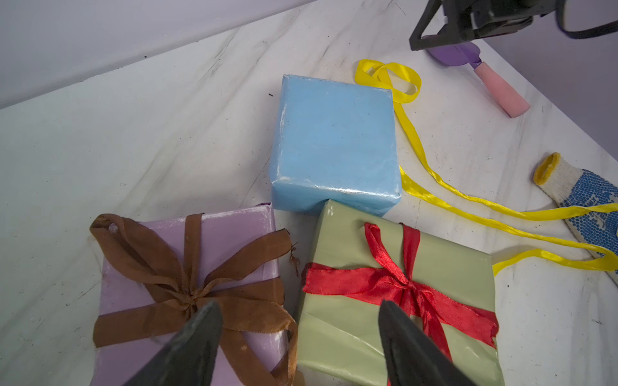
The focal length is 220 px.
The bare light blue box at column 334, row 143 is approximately 130 mm in width.
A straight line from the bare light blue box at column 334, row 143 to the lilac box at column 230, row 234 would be 130 mm long.
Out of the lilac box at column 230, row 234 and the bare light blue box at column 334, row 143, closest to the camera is the lilac box.
